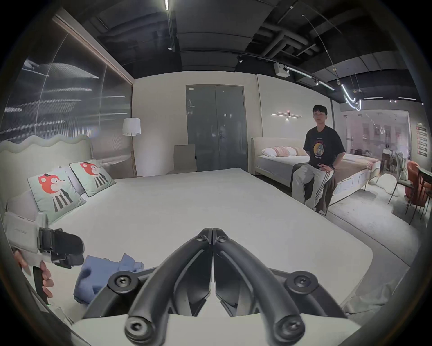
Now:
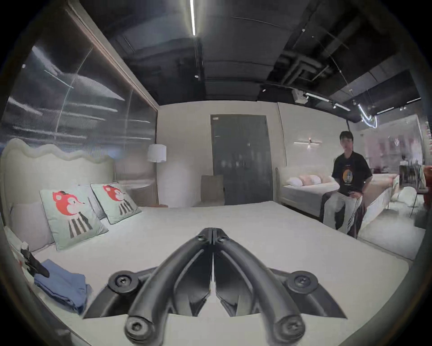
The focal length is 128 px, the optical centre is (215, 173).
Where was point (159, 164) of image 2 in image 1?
[135, 137]
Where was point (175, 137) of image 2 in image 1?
[150, 109]
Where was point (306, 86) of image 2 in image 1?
[289, 61]
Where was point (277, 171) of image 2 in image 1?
[252, 141]
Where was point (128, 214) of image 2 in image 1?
[104, 186]
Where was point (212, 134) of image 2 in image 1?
[187, 105]
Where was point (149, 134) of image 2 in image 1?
[124, 108]
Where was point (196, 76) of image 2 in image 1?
[170, 48]
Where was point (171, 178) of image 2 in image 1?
[148, 150]
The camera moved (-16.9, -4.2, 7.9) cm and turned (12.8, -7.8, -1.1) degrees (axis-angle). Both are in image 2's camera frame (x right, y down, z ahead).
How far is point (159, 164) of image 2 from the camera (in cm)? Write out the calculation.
Same point in image 1: (135, 137)
Lens distortion: too large to triangulate
Estimated depth ≈ 288.8 cm
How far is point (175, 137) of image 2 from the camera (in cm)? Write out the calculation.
Same point in image 1: (150, 109)
Lens distortion: too large to triangulate
Estimated depth ≈ 291.6 cm
